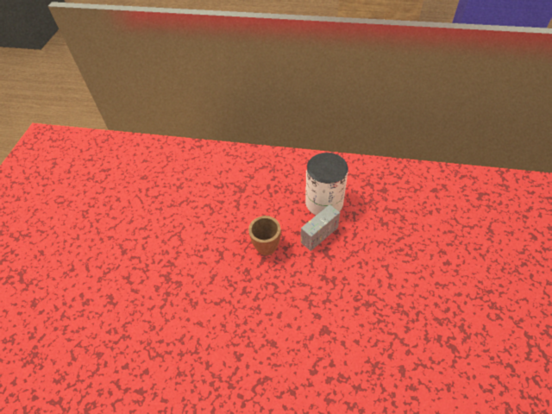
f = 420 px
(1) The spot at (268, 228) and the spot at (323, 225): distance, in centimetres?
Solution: 10.1cm.
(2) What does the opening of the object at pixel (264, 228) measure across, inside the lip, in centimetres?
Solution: 4.6cm.
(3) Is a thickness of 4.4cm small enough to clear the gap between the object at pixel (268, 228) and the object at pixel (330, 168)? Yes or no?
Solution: Yes.
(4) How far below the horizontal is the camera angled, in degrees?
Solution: 53 deg.
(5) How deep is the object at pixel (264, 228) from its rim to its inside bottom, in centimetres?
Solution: 5.5cm.
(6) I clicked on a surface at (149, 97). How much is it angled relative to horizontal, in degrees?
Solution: 90 deg.
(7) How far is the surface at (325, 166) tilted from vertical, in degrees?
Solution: 90 deg.
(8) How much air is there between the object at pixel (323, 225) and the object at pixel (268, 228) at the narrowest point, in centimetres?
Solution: 3.6cm.
